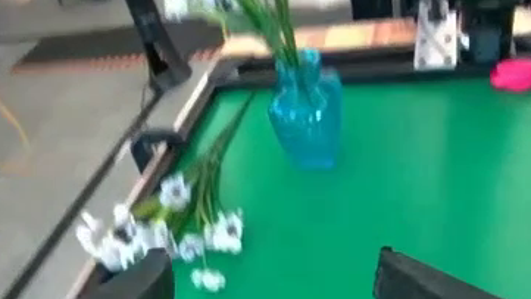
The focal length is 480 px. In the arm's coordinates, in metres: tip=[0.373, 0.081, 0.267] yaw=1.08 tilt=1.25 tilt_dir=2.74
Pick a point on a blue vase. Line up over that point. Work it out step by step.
Blue vase: at (305, 111)
Where the gripper would land: below the image
Error right in the image ≈ 0.017 m
Error up in the image ≈ 0.349 m
Image right, in the arm's axes = (cos(yaw), sin(yaw)) = (cos(1.08), sin(1.08)) = (0.471, 0.882)
Image up, in the arm's axes = (-sin(yaw), cos(yaw)) = (-0.882, 0.471)
Move = error right * image right + error up * image up = 0.017 * (0.471, 0.882) + 0.349 * (-0.882, 0.471) = (-0.300, 0.179) m
Goal = tip + move = (0.373, 0.081) + (-0.300, 0.179) = (0.073, 0.260) m
Length of the move = sqrt((-0.300)^2 + 0.179^2) = 0.349 m
Lined up before the move (within 0.02 m)? 0.349 >= 0.02, so no
